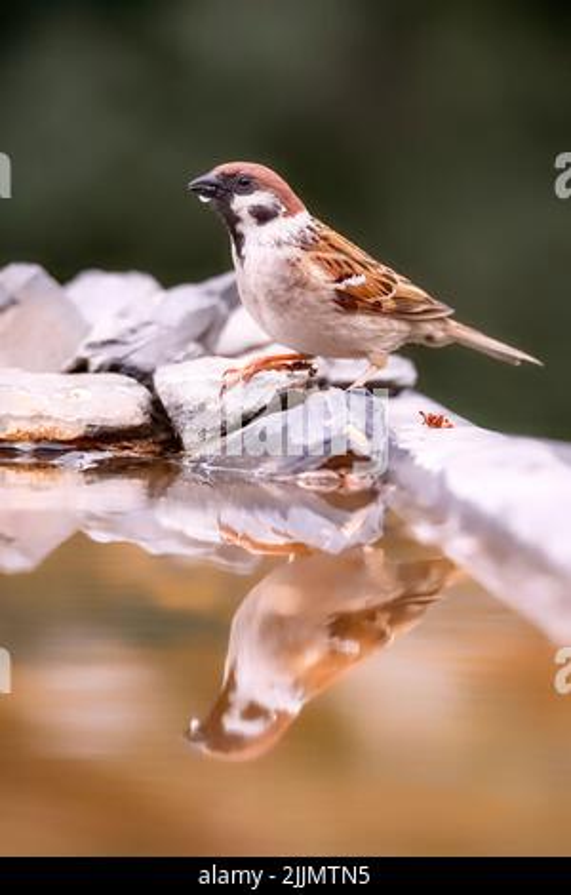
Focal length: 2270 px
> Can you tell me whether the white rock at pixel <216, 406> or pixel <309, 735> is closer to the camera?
pixel <309, 735>
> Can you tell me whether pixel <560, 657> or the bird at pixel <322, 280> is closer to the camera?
pixel <560, 657>
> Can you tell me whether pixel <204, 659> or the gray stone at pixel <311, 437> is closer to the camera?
pixel <204, 659>
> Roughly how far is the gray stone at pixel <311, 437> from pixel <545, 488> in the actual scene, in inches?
around 5.2 in
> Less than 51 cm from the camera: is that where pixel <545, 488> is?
no
